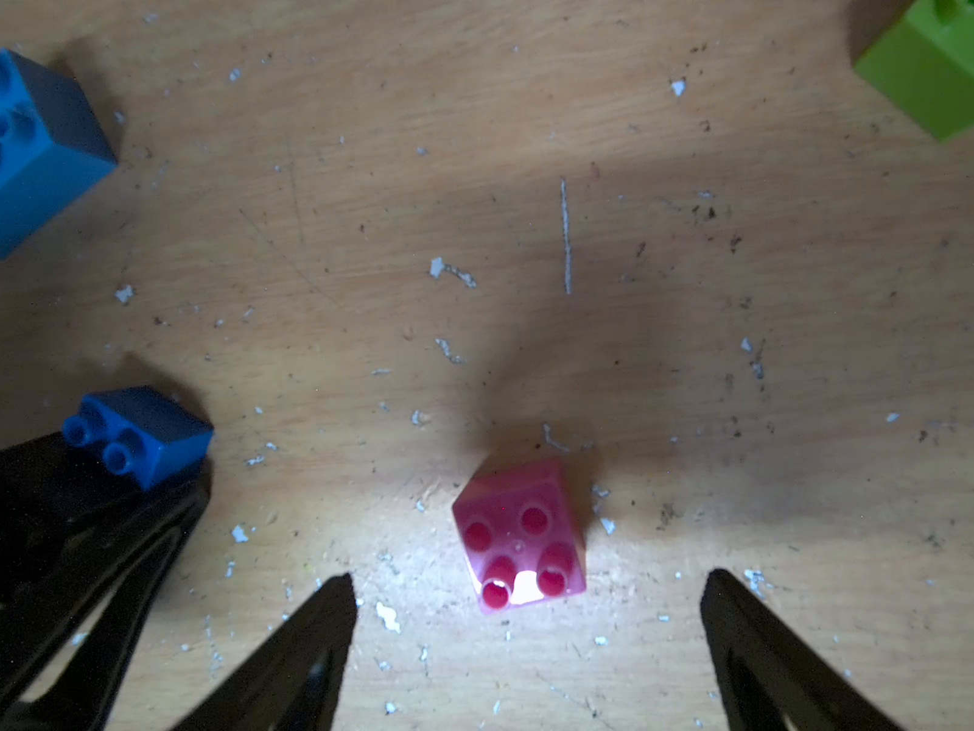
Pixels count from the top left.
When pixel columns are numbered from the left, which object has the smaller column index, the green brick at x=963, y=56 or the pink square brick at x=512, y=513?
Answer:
The pink square brick
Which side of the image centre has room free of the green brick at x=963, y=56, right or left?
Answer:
Left
